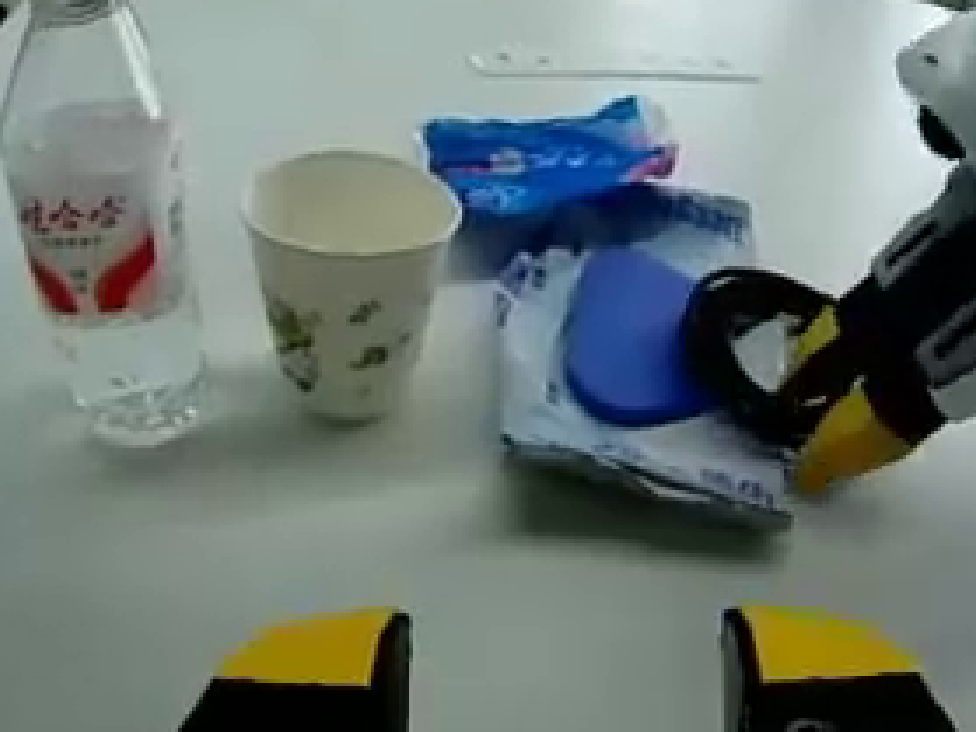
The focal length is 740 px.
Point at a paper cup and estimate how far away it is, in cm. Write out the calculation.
Location: (348, 225)
Edge pixels: (297, 391), (370, 153)
Size in the image = √((370 - 297)² + (391 - 153)²) = 249 px
True size ≈ 9.0 cm
Distance from the camera = focal length · true size / size in the image = 740 · 9.0 / 249 = 26.7 cm
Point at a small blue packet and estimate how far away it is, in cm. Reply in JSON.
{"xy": [533, 166], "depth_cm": 38.2}
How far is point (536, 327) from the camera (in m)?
0.310
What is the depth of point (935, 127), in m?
0.204
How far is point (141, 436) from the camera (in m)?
0.228
